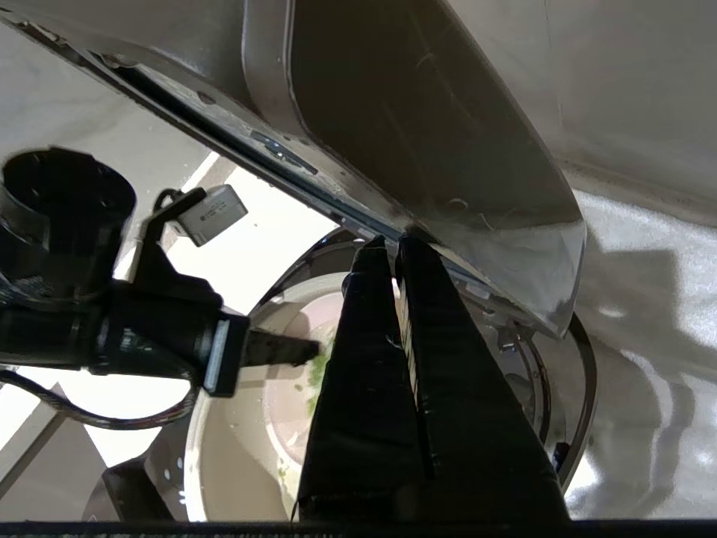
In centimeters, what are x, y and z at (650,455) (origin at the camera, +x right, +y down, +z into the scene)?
(22.4, 14.3, 36.2)

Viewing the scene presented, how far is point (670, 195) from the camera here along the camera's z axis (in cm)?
42.2

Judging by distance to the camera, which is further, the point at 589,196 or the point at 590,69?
the point at 589,196

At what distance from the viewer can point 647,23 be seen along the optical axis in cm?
30.1

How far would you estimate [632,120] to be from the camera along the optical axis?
0.378 meters

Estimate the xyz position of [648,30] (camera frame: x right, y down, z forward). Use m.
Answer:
(0.186, -0.153, 0.304)

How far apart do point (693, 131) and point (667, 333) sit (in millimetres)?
160

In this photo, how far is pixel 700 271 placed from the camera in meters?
0.395

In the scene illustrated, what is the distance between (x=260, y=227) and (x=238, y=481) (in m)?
0.395

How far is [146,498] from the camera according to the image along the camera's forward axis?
14.53 inches

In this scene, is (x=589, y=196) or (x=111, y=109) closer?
(x=589, y=196)

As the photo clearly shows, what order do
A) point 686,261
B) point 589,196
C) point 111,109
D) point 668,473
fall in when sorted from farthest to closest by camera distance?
point 111,109
point 589,196
point 686,261
point 668,473

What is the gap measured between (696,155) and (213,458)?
45.3cm

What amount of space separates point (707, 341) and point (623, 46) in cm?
23.6

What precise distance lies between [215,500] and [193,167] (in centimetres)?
55.8

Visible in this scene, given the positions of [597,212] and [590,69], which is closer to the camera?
[590,69]

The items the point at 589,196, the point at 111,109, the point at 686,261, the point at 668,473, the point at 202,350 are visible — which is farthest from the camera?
the point at 111,109

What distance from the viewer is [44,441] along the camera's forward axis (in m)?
0.803

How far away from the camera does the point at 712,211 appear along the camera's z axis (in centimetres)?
40.4

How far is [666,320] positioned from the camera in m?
0.393

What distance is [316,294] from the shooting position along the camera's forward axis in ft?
1.275

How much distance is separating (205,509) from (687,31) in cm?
45.9

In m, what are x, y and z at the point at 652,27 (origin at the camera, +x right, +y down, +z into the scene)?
(0.187, -0.154, 0.301)
